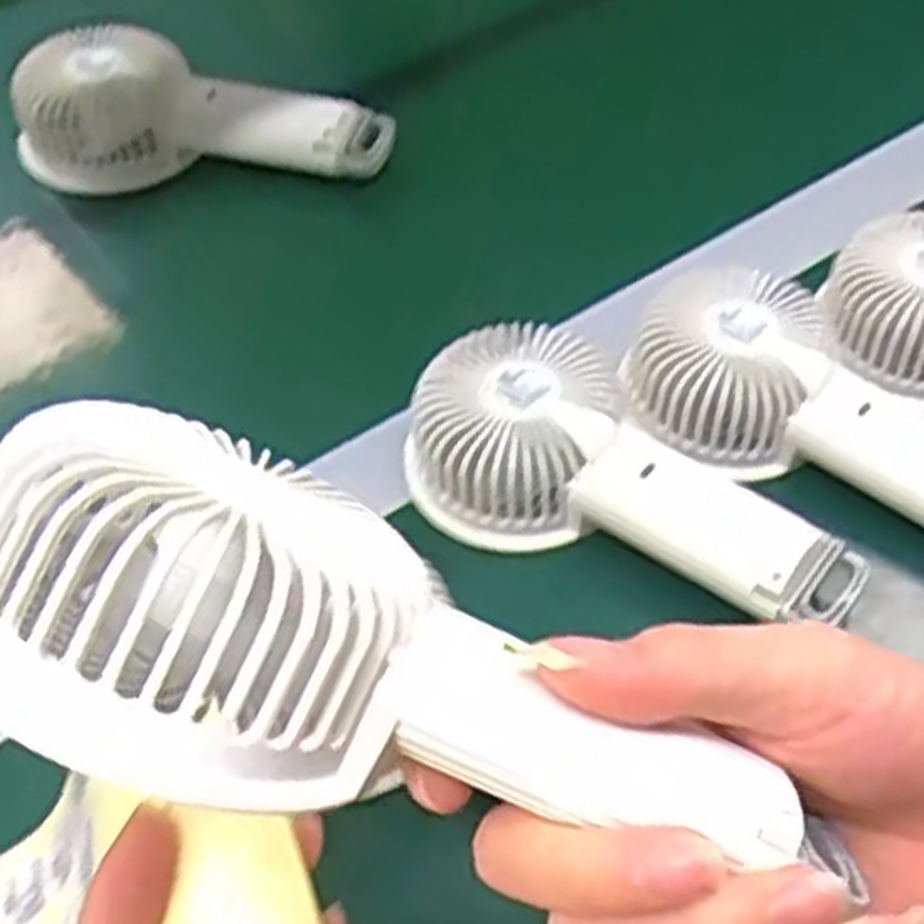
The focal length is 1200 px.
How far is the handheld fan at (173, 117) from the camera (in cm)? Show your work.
Edges: (16, 149), (396, 122)
True span ≈ 18.0 cm
Span in the image = √((396 − 16)² + (149 − 122)²) = 381 px
Distance from the camera = focal length × true span / span in the image = 1200 × 18.0 / 381 = 56.7 cm
